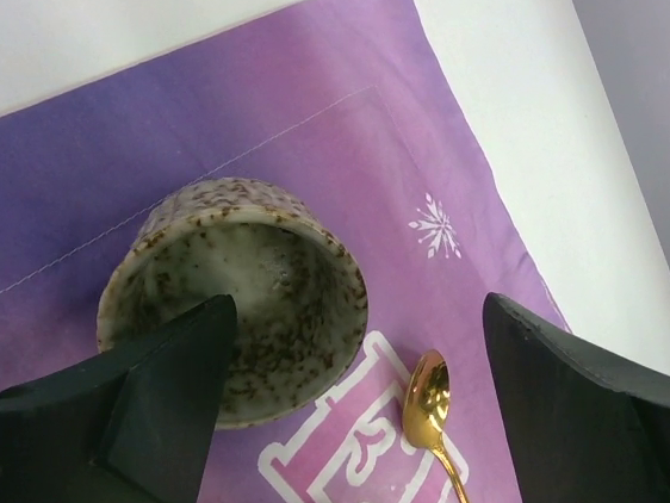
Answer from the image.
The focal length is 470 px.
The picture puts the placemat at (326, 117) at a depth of 20.1 cm.
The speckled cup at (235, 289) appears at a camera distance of 15.5 cm.
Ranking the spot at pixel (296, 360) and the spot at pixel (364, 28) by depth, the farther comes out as the spot at pixel (364, 28).
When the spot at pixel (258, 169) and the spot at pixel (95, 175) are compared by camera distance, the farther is the spot at pixel (258, 169).
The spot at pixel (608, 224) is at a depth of 34.4 cm.
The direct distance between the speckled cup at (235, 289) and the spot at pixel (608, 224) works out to 30.8 cm.
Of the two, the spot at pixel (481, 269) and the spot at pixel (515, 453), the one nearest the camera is the spot at pixel (515, 453).
